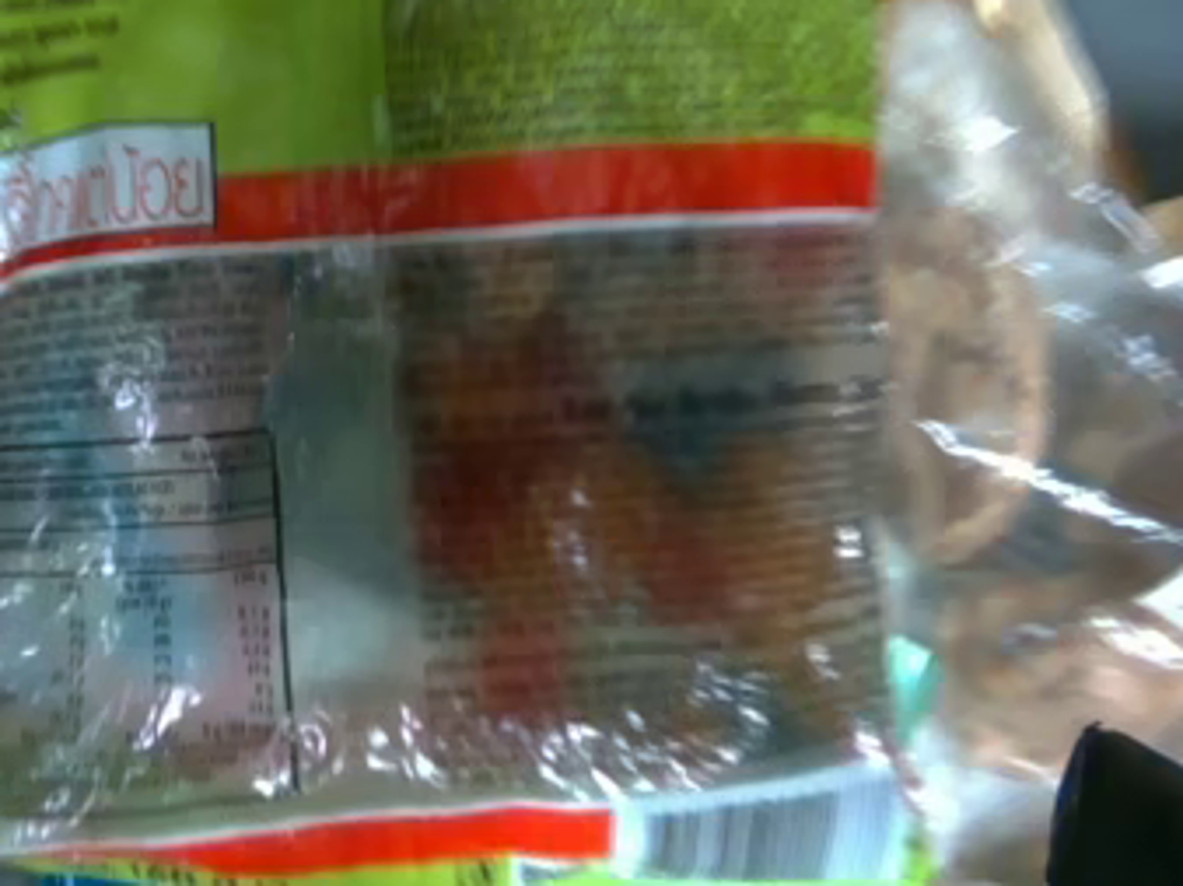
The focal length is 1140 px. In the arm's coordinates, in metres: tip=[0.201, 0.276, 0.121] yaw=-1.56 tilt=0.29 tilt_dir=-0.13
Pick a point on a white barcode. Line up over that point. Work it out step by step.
White barcode: pixel (817, 828)
Spot straight below the gripper: (428, 611)
Gap right in the picture ≈ 0.048 m
Gap up in the picture ≈ -0.028 m
Picture right, in the arm's axes = (cos(yaw), sin(yaw)) = (cos(-1.56), sin(-1.56)) = (0.011, -1.000)
Picture up, in the arm's axes = (-sin(yaw), cos(yaw)) = (1.000, 0.011)
Move = gap right × picture right + gap up × picture up = 0.048 × (0.011, -1.000) + (-0.028) × (1.000, 0.011) = (-0.027, -0.048) m
New position = tip + move = (0.201, 0.276) + (-0.027, -0.048) = (0.174, 0.228) m
Length of the move = √((-0.027)² + (-0.048)²) = 0.055 m
Already lined up (within 0.02 m)? 0.055 ≥ 0.02, so no
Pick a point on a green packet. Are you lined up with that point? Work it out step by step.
Green packet: pixel (383, 36)
Spot straight below the gripper: (428, 611)
Gap right in the picture ≈ -0.006 m
Gap up in the picture ≈ 0.069 m
Picture right, in the arm's axes = (cos(yaw), sin(yaw)) = (cos(-1.56), sin(-1.56)) = (0.011, -1.000)
Picture up, in the arm's axes = (-sin(yaw), cos(yaw)) = (1.000, 0.011)
Move = gap right × picture right + gap up × picture up = -0.006 × (0.011, -1.000) + 0.069 × (1.000, 0.011) = (0.069, 0.007) m
New position = tip + move = (0.201, 0.276) + (0.069, 0.007) = (0.270, 0.283) m
Length of the move = √(0.069² + 0.007²) = 0.069 m
Lined up (within 0.02 m)? 0.069 ≥ 0.02, so no
